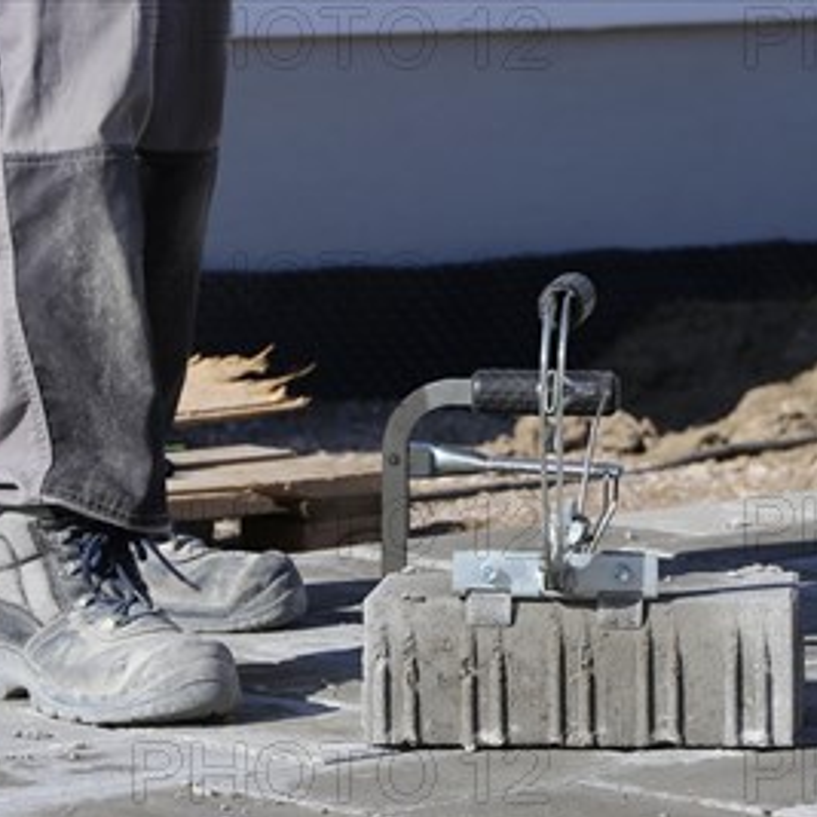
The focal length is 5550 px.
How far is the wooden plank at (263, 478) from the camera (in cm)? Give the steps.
Opposite edges: (175, 477), (381, 470)
Physical size ≈ 37.2 cm
Size in the image = √((381 − 175)² + (477 − 470)²) = 206 px
Depth = focal length × physical size ÷ size in the image = 5550 × 37.2 ÷ 206 = 1002.2 cm
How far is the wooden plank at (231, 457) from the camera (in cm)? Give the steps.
Opposite edges: (168, 461), (289, 449)
Physical size ≈ 23.3 cm
Size in the image = √((289 − 168)² + (461 − 449)²) = 122 px
Depth = focal length × physical size ÷ size in the image = 5550 × 23.3 ÷ 122 = 1060.0 cm
